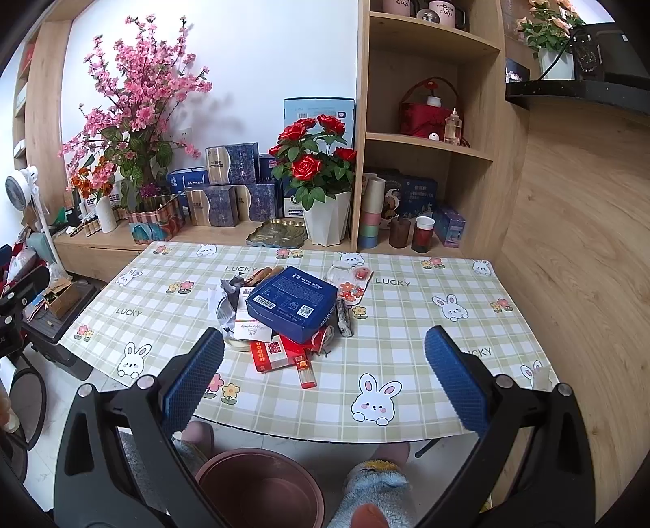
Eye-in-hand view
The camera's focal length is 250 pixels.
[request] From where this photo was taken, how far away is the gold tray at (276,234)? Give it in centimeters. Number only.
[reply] 90.9
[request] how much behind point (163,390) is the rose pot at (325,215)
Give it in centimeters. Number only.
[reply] 70.2
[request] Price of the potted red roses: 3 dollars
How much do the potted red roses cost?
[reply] 3 dollars
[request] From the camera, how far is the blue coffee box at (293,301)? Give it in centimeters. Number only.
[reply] 43.6
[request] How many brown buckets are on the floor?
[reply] One
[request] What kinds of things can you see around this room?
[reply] Flowers, boxes, shelves, a handbag, cups, a tablecloth and a bucket
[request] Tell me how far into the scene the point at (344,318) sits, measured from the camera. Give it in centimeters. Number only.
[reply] 46.3
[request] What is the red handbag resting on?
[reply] It is resting on a wooden shelf.
